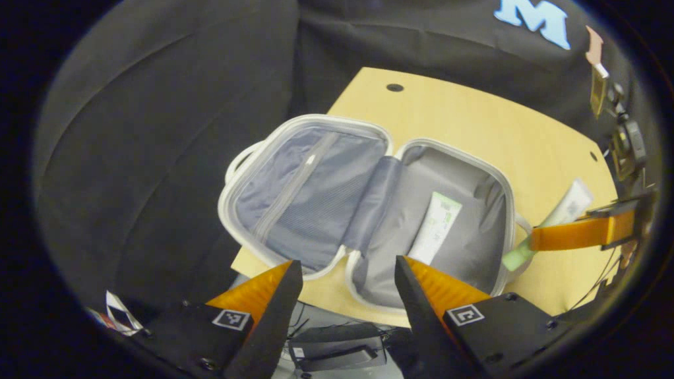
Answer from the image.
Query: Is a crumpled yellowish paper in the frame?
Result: no
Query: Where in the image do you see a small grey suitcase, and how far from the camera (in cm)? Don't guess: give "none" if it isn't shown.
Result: 319,190, 37.3 cm
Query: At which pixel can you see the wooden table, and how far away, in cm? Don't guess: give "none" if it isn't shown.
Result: 470,118, 52.9 cm
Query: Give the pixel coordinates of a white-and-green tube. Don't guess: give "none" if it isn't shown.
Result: 436,227
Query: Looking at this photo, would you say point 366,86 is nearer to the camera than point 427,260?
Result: no
